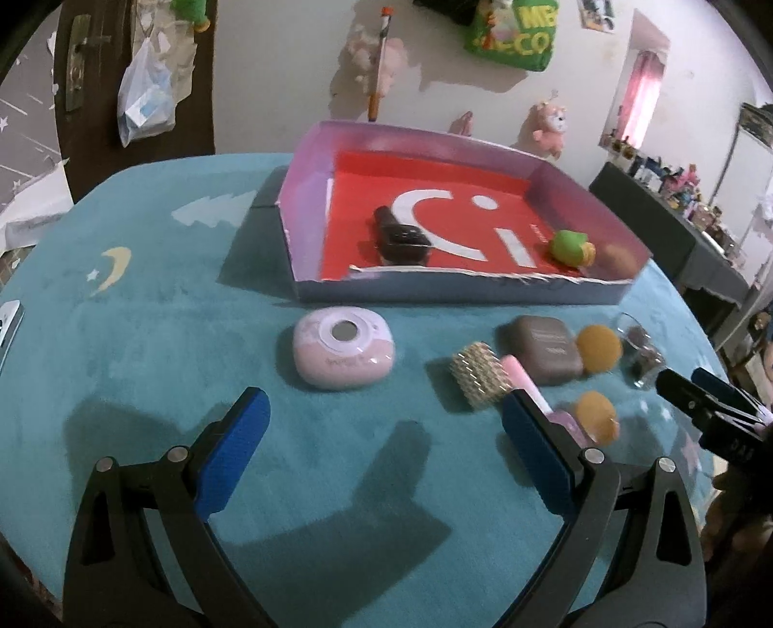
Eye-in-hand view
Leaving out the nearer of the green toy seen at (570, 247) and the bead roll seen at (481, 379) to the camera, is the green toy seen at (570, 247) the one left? Yes
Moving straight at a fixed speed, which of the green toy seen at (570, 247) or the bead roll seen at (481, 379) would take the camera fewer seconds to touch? The bead roll
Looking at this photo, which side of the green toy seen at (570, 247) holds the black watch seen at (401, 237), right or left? Left
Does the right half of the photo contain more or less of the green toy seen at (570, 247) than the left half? More
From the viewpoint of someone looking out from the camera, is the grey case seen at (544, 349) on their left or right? Right
